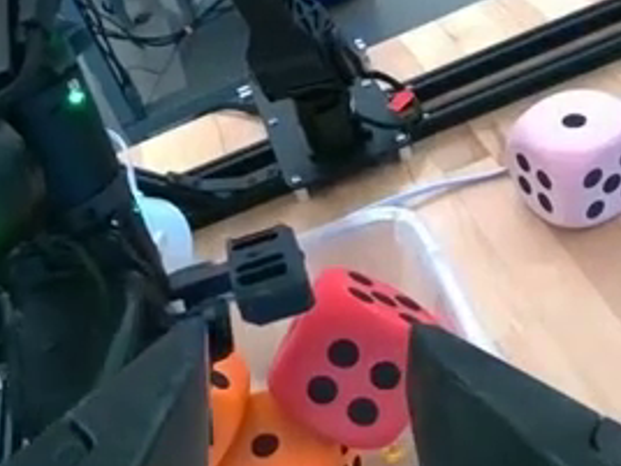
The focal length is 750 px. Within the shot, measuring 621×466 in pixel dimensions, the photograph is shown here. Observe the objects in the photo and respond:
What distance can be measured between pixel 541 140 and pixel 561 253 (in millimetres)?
91

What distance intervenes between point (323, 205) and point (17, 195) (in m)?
0.47

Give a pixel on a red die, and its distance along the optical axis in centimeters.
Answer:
(346, 365), 42.2 centimeters

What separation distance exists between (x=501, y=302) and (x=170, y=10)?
2.34 metres

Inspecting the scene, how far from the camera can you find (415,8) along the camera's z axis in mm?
2537

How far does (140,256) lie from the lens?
0.31 metres

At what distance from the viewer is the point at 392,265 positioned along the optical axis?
1.675 feet

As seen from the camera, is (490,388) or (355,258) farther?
(355,258)

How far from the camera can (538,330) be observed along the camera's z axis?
56.5cm

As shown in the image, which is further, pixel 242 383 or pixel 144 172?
pixel 144 172

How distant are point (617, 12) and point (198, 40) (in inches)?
75.60

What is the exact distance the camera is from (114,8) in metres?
2.69

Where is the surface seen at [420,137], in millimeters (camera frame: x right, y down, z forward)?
(106, -93, 750)

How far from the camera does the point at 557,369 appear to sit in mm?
538

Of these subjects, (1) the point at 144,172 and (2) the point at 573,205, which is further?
(1) the point at 144,172

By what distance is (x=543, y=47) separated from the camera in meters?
0.78

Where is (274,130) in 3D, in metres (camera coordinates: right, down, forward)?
(-0.039, -0.106, 0.783)

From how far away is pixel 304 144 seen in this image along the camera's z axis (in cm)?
75.5
